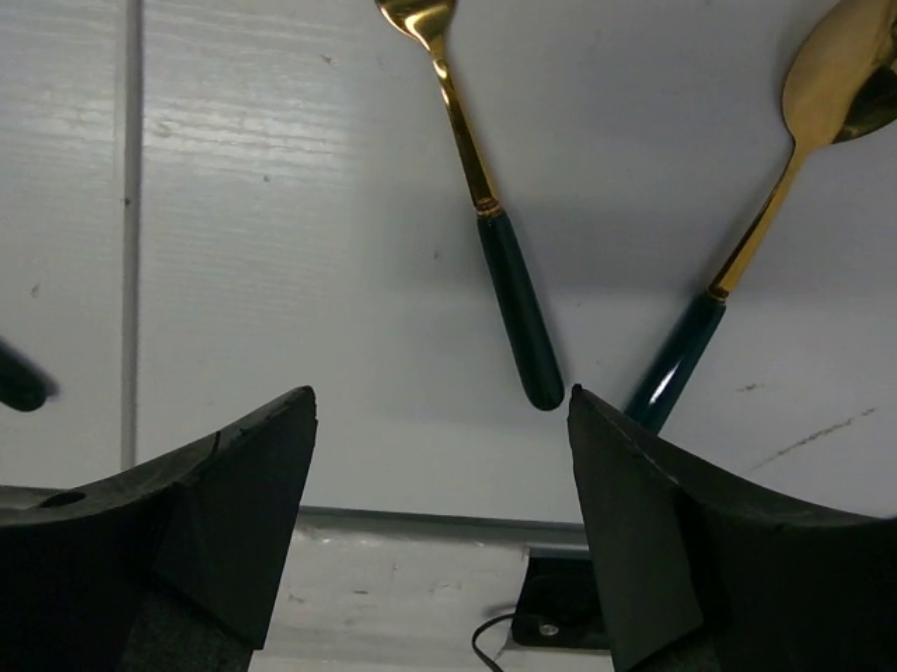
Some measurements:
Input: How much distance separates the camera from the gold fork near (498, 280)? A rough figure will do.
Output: 0.19 m
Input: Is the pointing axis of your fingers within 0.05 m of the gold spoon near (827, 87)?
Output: no
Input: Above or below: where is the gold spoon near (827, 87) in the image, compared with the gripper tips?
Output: above
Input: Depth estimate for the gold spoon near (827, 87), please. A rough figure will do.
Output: 0.15 m
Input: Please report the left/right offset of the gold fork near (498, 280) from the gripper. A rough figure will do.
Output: right 0.02 m
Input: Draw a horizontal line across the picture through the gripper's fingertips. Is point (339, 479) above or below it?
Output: below
